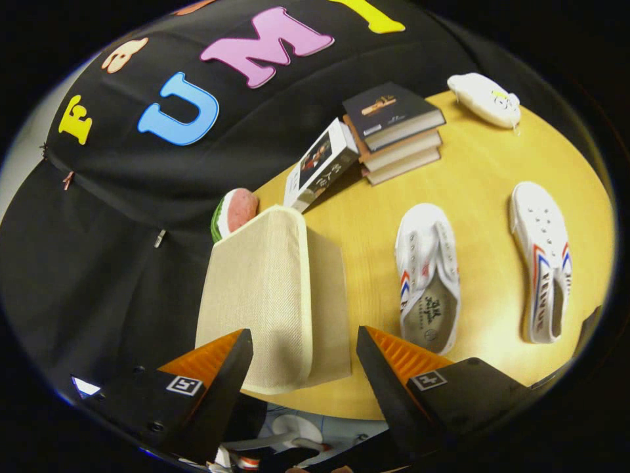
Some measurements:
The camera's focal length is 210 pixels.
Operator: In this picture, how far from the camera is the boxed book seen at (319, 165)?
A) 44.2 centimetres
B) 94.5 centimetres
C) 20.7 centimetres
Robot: A) 44.2 centimetres
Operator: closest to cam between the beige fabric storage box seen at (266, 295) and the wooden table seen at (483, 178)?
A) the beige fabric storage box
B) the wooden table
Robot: A) the beige fabric storage box
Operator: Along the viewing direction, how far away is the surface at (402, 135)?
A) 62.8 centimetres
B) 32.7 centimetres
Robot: B) 32.7 centimetres
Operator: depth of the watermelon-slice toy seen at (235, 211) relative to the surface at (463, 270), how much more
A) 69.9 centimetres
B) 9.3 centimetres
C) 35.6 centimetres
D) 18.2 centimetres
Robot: C) 35.6 centimetres
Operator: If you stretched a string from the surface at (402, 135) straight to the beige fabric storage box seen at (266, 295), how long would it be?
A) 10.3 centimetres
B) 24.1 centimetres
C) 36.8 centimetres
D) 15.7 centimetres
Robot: C) 36.8 centimetres
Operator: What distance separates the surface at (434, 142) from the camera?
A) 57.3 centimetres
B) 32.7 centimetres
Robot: B) 32.7 centimetres
